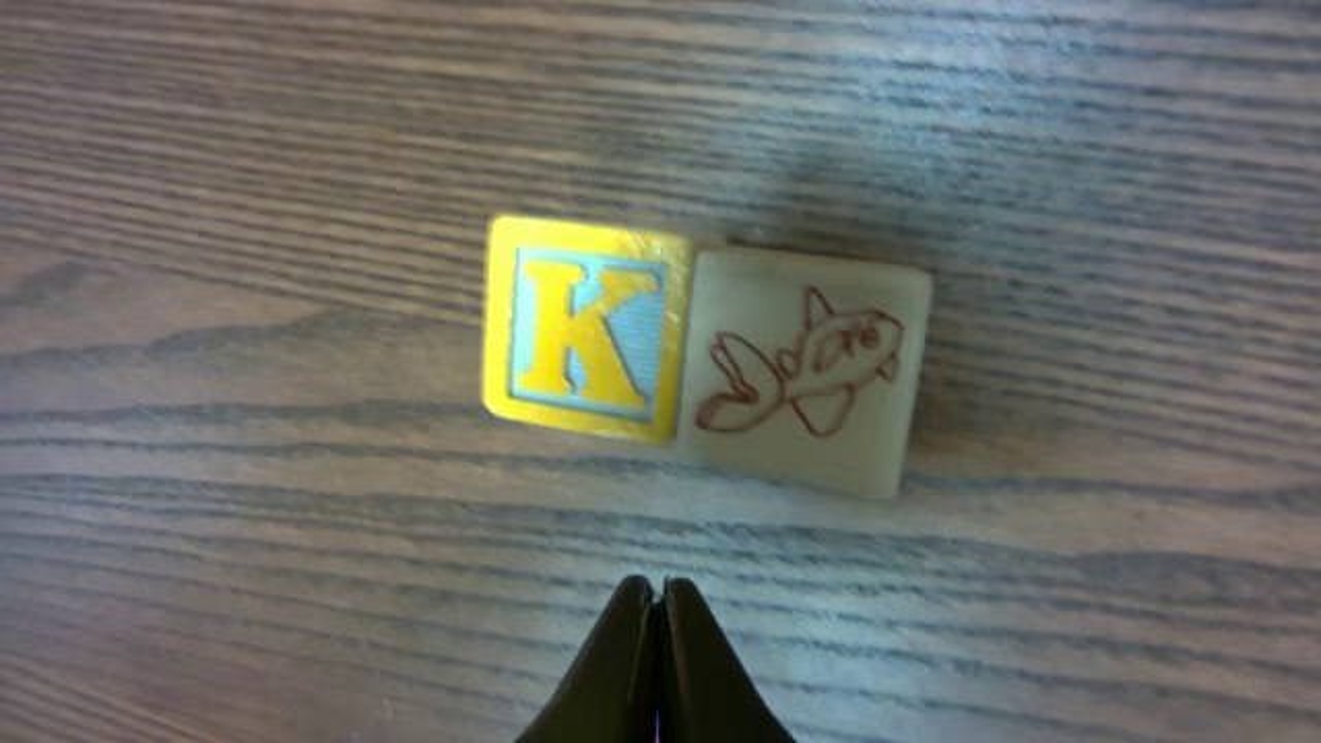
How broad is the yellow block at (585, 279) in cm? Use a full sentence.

The yellow block at (585, 279) measures 2.9cm across.

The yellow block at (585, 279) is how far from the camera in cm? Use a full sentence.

The depth of the yellow block at (585, 279) is 9.3cm.

